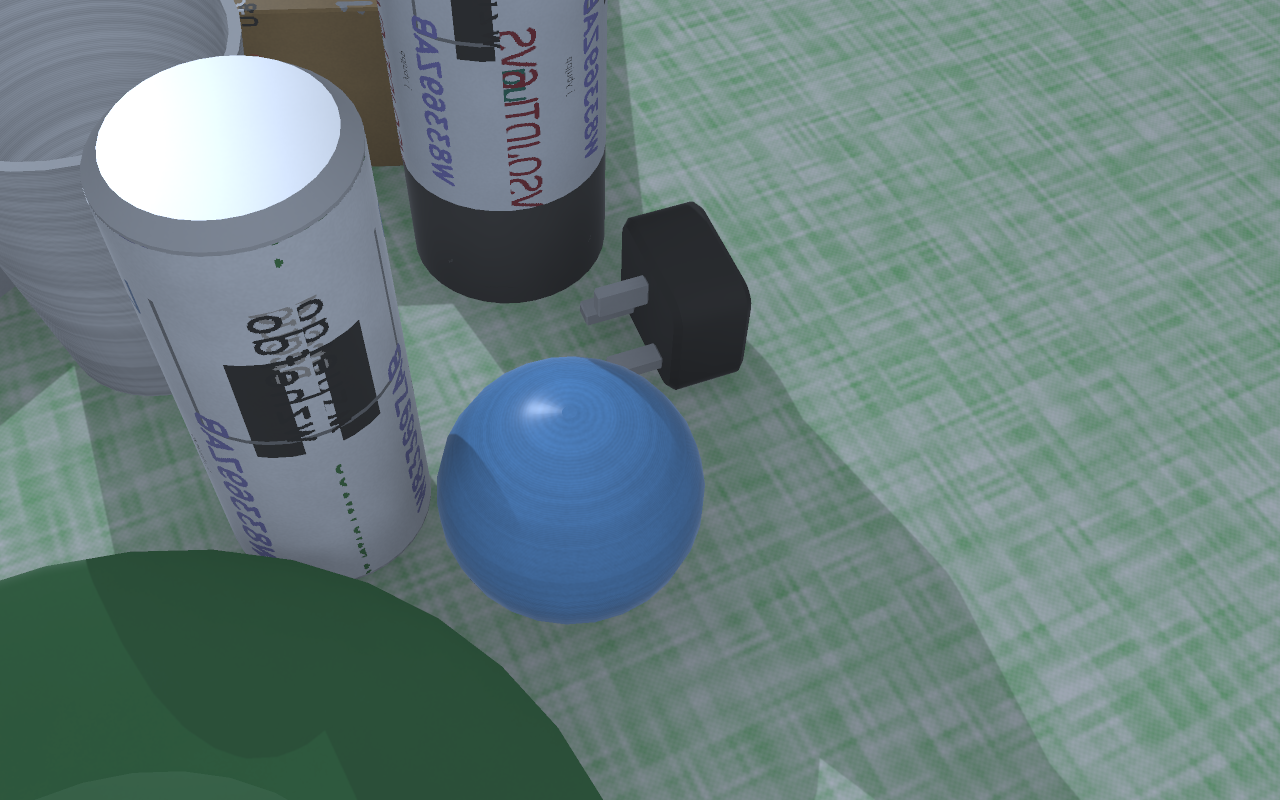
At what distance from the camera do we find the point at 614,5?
483 mm

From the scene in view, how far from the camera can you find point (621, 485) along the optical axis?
290mm

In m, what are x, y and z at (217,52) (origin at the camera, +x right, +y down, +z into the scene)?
(-0.110, -0.090, 0.340)

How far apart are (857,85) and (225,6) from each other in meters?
0.228

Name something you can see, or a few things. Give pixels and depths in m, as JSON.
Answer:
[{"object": "ball", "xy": [570, 490], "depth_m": 0.288}, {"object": "can", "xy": [268, 302], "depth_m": 0.247}]

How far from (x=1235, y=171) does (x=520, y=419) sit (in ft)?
0.928

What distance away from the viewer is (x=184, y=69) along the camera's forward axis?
25.6cm

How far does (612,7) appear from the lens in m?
0.482

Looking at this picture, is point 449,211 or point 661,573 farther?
point 449,211

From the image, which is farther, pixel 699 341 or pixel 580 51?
pixel 699 341

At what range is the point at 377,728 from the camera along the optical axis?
30.4cm

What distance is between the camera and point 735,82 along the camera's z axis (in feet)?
1.509

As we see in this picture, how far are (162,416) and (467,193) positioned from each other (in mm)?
107

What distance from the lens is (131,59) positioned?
1.167 ft

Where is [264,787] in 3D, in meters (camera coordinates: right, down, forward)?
(-0.087, 0.090, 0.304)

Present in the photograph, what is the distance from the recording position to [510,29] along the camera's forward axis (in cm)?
31.6

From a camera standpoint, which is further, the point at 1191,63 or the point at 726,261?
the point at 1191,63

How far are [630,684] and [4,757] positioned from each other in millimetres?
147
